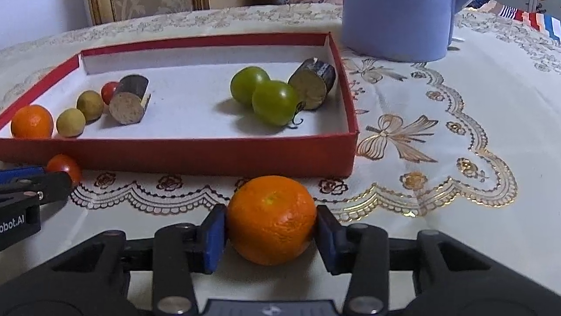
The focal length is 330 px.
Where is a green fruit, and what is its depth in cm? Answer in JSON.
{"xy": [244, 84], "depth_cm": 26.5}
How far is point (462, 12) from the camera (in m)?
0.597
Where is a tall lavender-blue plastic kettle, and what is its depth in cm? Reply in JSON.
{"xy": [402, 2], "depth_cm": 33.7}
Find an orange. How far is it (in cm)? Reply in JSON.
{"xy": [270, 217], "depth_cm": 12.4}
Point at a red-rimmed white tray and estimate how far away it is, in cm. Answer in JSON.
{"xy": [192, 129], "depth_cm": 26.0}
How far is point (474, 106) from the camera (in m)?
0.268
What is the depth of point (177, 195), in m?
0.200
